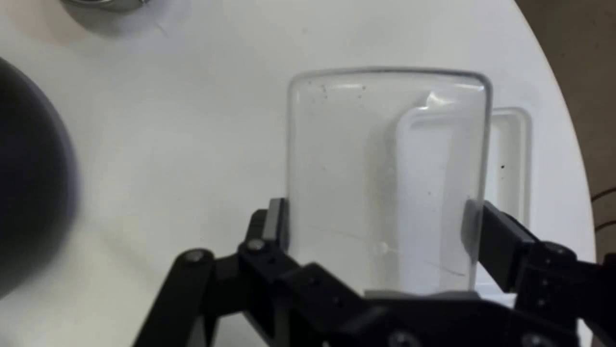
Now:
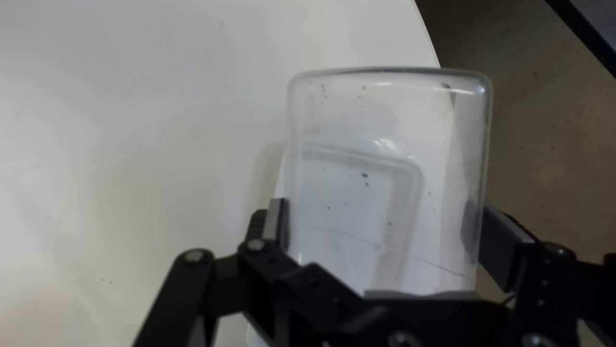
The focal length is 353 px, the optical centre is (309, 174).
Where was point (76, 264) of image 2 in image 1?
hidden
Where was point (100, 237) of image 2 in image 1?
hidden
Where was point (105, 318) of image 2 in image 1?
hidden
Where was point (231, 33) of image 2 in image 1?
[313, 36]
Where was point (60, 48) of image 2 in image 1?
[169, 93]
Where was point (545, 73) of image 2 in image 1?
out of view
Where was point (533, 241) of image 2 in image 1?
on the gripper
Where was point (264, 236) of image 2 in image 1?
on the gripper
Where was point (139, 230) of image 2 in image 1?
hidden
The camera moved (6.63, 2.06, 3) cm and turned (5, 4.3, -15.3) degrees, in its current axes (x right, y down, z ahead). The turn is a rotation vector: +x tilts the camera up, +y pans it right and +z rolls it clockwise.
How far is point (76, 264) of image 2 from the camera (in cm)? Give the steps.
Same point in image 1: hidden, so can't triangulate
Estimated depth ≈ 27.8 cm
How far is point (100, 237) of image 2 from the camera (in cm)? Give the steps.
Same point in image 1: hidden, so can't triangulate
Estimated depth ≈ 27.6 cm
